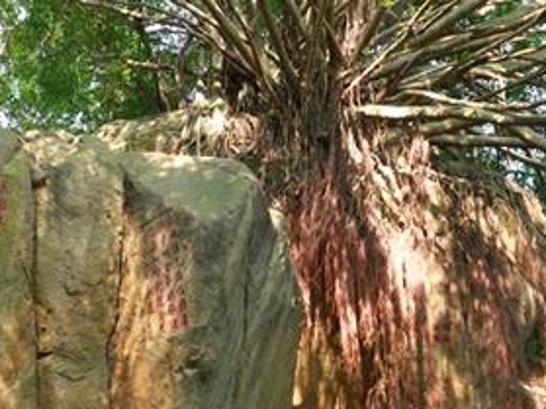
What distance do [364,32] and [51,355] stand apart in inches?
130

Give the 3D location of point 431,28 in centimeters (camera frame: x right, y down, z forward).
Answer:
(102, -114, 662)

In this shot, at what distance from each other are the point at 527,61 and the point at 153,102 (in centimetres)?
378

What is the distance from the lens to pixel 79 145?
4897mm

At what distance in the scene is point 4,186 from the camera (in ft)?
14.7

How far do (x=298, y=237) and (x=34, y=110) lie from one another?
610cm

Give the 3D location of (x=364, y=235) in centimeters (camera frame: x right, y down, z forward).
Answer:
(57, 19, 631)

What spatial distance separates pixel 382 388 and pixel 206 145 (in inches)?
80.1

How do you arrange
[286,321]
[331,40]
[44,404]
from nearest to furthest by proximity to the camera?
1. [44,404]
2. [286,321]
3. [331,40]

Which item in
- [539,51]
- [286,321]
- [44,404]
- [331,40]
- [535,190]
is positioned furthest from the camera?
[535,190]

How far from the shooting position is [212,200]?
4835 millimetres

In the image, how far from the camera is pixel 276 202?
640cm

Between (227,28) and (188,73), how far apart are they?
2.16 metres

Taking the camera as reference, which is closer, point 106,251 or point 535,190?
point 106,251

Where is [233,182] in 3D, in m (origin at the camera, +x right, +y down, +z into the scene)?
(-0.19, -0.11, 5.02)

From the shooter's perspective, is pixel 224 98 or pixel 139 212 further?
pixel 224 98

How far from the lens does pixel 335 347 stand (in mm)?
6223

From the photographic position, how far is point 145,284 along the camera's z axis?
182 inches

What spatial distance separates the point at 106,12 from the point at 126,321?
503 centimetres

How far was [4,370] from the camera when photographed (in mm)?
4230

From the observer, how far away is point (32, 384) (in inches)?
170

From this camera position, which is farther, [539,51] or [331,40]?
[539,51]

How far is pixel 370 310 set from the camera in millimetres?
6167
